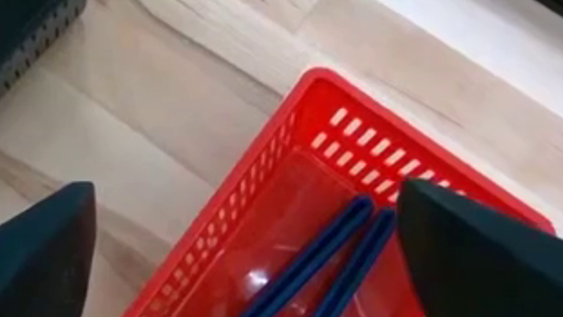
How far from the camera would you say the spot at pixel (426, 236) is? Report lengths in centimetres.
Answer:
11.2 cm
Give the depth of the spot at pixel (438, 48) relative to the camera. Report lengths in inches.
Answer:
12.2 in
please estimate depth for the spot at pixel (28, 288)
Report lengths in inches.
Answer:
2.9 in
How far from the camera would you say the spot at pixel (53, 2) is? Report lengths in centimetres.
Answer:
22.9 cm
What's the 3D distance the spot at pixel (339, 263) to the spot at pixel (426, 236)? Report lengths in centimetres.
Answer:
16.2 cm
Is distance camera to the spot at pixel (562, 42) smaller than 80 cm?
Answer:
yes
